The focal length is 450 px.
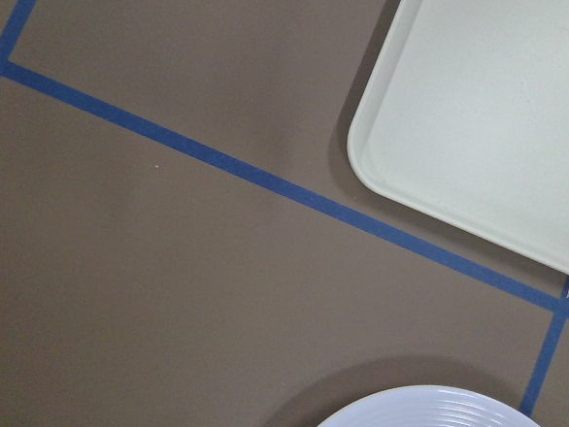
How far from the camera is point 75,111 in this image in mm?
277

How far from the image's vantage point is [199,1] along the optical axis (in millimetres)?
288

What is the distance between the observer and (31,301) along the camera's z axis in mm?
269

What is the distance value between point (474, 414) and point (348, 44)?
24.9cm

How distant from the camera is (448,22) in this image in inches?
11.97

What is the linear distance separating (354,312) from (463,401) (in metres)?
0.085

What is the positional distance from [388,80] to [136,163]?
17.0 cm

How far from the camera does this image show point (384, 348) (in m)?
0.292

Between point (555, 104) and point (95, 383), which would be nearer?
point (95, 383)

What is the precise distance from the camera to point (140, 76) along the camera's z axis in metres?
0.282

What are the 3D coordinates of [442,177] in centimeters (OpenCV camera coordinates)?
(10.4, -2.4, 29.8)

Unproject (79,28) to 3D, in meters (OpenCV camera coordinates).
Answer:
(-0.127, -0.115, 0.279)

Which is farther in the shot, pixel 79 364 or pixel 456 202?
pixel 456 202

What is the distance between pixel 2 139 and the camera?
0.271 m

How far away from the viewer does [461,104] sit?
0.302 m

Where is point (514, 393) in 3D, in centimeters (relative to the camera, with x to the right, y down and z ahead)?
(15.3, 12.0, 30.1)

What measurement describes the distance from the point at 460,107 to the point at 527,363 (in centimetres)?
17.7

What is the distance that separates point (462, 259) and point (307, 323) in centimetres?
11.1

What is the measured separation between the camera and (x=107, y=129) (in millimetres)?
279

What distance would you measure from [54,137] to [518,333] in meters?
0.324
